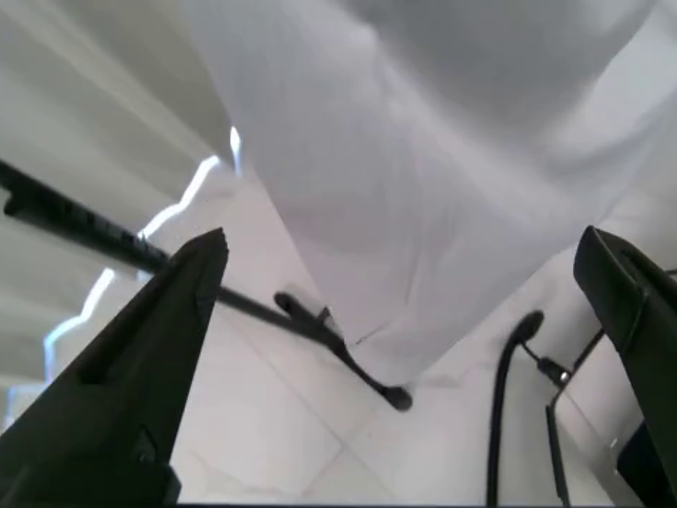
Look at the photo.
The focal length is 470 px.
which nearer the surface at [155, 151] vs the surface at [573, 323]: the surface at [573, 323]
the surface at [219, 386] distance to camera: 1.13 m
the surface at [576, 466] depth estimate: 0.61 m
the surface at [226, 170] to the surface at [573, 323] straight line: 1.01 m
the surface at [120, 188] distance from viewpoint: 1.24 m
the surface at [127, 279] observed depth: 1.35 m
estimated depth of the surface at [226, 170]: 1.37 m
